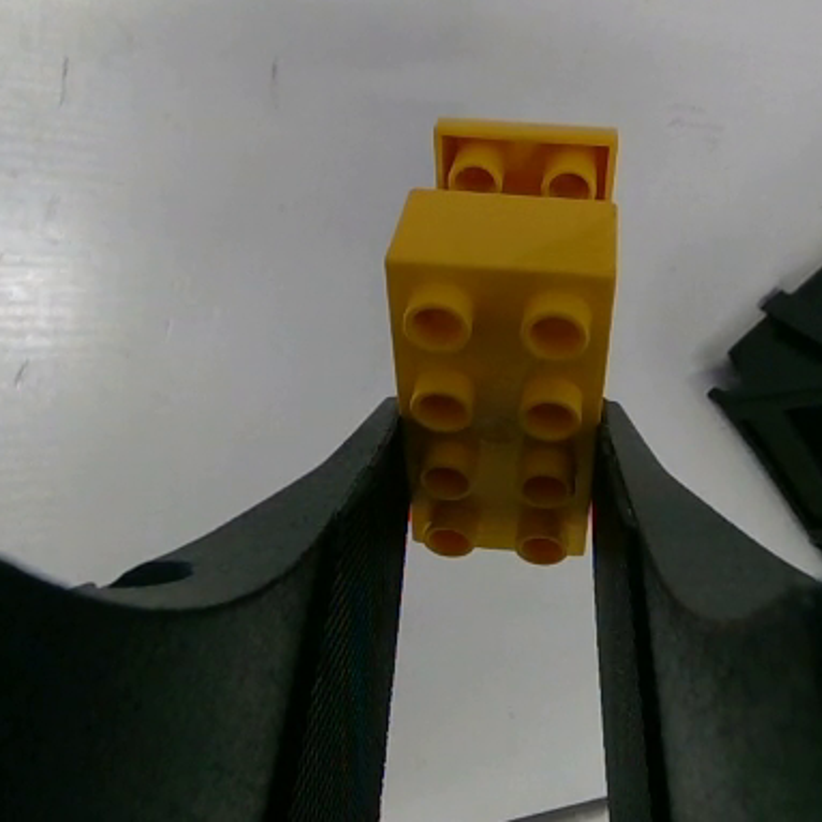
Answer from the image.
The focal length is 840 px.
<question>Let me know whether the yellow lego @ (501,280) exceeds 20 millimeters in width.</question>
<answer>yes</answer>
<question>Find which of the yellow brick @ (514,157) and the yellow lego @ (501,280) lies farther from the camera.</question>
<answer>the yellow brick</answer>
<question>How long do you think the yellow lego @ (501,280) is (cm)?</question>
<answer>7.3 centimeters</answer>
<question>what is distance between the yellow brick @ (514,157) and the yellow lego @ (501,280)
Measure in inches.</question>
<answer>1.5 inches</answer>
